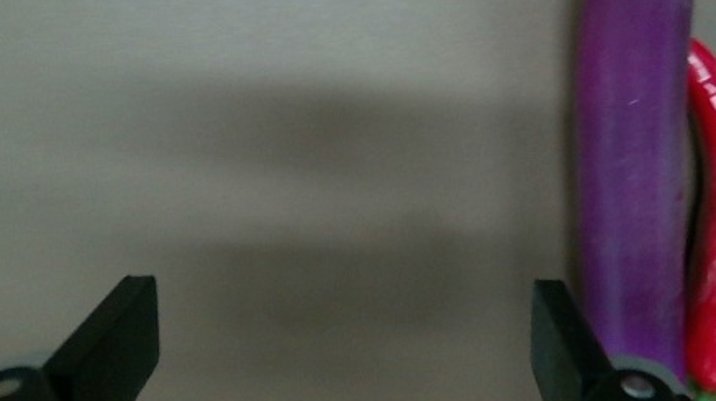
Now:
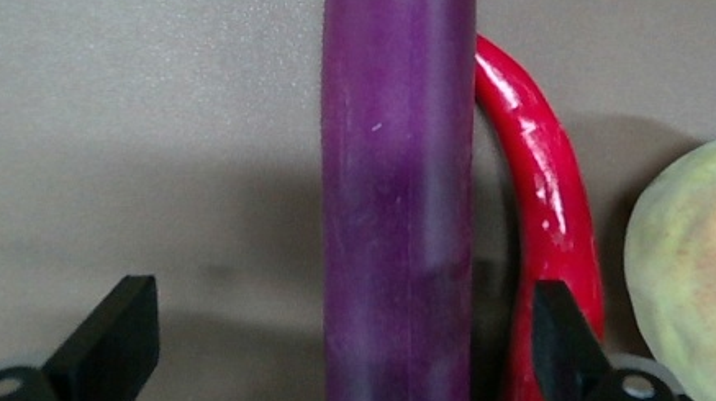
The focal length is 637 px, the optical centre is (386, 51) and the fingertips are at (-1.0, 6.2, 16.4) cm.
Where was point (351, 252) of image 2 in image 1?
[612, 184]
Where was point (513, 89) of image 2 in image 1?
[705, 66]
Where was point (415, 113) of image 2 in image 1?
[658, 92]
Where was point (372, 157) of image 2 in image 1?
[629, 122]
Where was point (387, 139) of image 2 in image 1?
[639, 110]
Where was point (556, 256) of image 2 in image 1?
out of view
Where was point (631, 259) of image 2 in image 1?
out of view
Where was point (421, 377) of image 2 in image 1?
[660, 263]
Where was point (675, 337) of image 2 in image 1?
out of view
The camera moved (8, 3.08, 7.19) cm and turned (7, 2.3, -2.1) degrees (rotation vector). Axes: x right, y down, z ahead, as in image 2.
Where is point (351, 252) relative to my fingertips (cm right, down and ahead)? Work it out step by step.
Match in image 1: (612, 184)
Lens distortion: small
Corrected for the turn = (612, 184) rotated by (-7, -2.3, 2.1) degrees = (584, 273)
Shift in x = 584 − 351 = 233 px
Pixels from centre = 584 − 386 = 198 px
Depth = (focal length × move right − pixels from centre × move ahead) ÷ shift = (637 × 8 − 198 × 7.19) ÷ 233 = (5096 − 1423.62) ÷ 233 = 3672.38 ÷ 233 = 15.8 cm
Right of the camera = (x − centre x) × depth ÷ focal length = (351 − 386) × 15.8 ÷ 637 = -0.9 cm
Down from the camera = (y − centre y) × depth ÷ focal length = (252 − 51) × 15.8 ÷ 637 = 5.0 cm
Offset = (right, down, depth) − fingertips = (-0.9, 5.0, 15.8) − (-1.0, 6.2, 16.4) = (0.1, -1.2, -0.6) cm
If I closed now, would that point be between the fingertips? maybe
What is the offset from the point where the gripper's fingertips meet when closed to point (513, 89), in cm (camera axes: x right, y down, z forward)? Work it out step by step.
Match in image 1: (705, 66)
Lens distortion: small
Corrected for the turn = (705, 66) rotated by (-7, -2.3, 2.1) degrees = (675, 155)
Shift in x = 675 − 513 = 162 px
Pixels from centre = 675 − 386 = 289 px
Depth = (focal length × move right − pixels from centre × move ahead) ÷ shift = (637 × 8 − 289 × 7.19) ÷ 162 = (5096 − 2077.91) ÷ 162 = 3018.09 ÷ 162 = 18.6 cm
Right of the camera = (x − centre x) × depth ÷ focal length = (513 − 386) × 18.6 ÷ 637 = 3.7 cm
Down from the camera = (y − centre y) × depth ÷ focal length = (89 − 51) × 18.6 ÷ 637 = 1.1 cm
Offset = (right, down, depth) − fingertips = (3.7, 1.1, 18.6) − (-1.0, 6.2, 16.4) = (4.7, -5.1, 2.2) cm
If I closed now, would that point be between the fingertips? no
